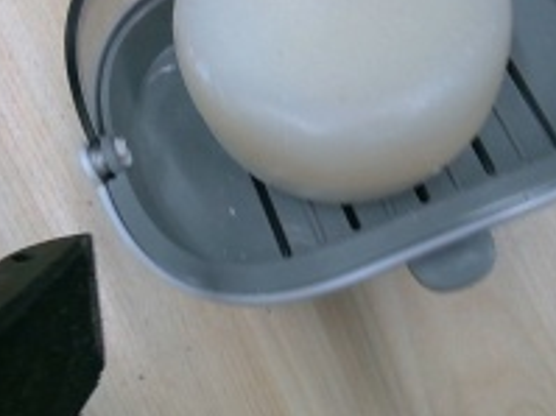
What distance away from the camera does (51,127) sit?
0.179 m

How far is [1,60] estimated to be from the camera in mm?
177

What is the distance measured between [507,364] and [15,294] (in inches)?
6.34

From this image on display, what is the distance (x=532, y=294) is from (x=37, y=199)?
15.3cm

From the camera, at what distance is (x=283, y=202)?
0.161 meters

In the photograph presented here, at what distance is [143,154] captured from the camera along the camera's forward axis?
0.158m

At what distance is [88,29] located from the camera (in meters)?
0.177

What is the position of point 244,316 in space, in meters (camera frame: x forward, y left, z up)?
(0.186, 0.010, -0.033)

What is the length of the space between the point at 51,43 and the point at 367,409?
14.4 centimetres

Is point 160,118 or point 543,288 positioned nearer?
point 160,118

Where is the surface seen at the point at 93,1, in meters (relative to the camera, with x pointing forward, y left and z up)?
(0.176, 0.052, 0.058)

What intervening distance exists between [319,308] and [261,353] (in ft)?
0.074

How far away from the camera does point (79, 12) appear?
17.6 cm

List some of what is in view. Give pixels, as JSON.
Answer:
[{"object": "round white soap bar", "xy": [342, 23]}]

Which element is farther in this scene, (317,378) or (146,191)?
(317,378)

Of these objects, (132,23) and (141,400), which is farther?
(141,400)

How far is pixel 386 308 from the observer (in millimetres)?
187

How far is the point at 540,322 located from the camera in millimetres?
189
